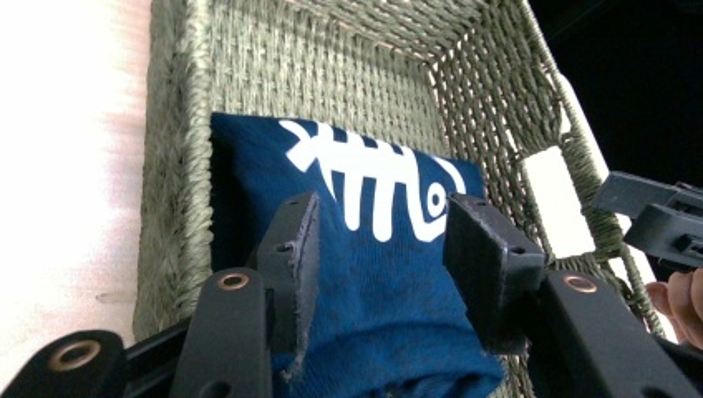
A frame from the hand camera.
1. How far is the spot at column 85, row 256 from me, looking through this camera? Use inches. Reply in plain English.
The spot at column 85, row 256 sits 6.5 in from the camera.
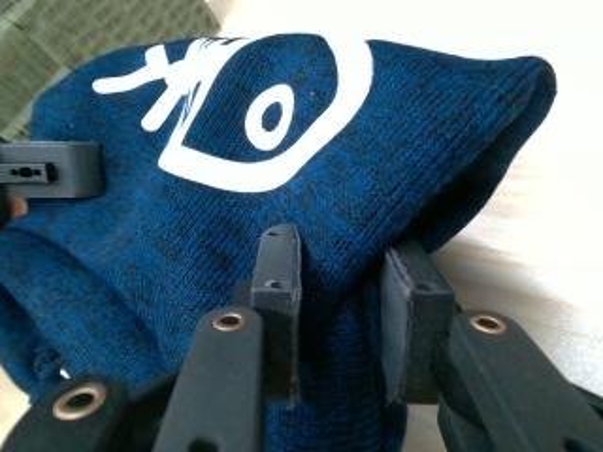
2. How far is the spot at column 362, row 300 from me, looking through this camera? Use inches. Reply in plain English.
The spot at column 362, row 300 sits 3.6 in from the camera.
